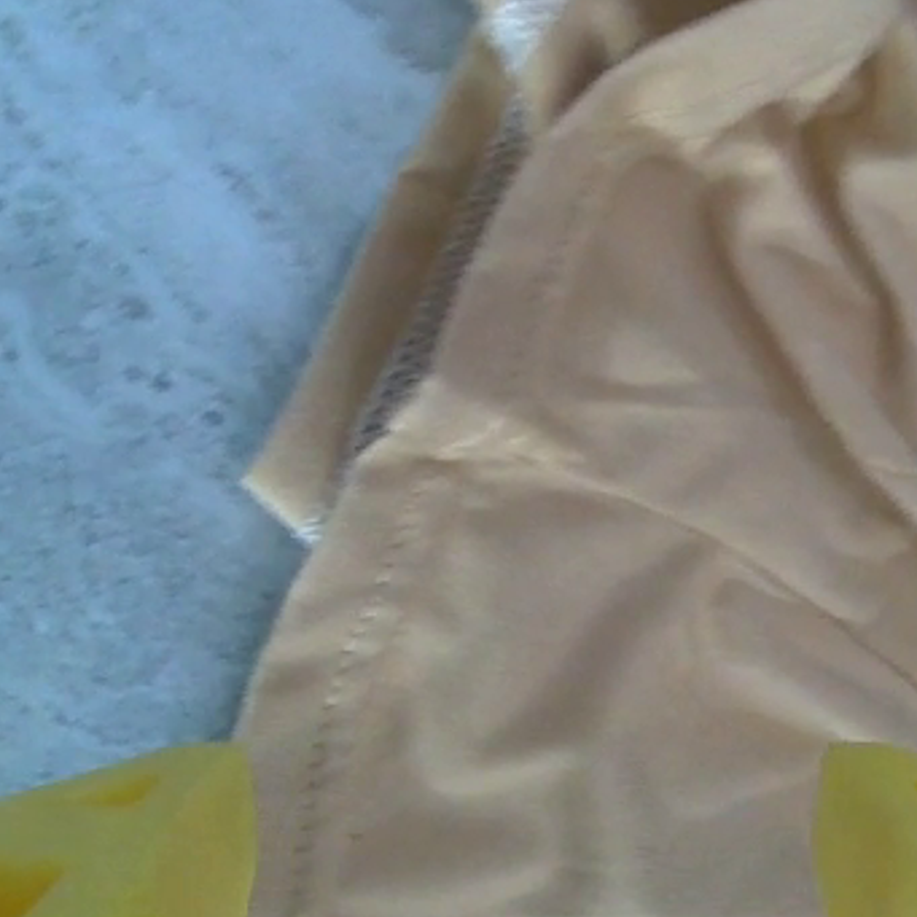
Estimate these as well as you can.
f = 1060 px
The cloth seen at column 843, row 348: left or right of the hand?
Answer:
Right.
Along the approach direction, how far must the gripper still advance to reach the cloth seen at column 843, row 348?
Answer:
About 9.8 cm.
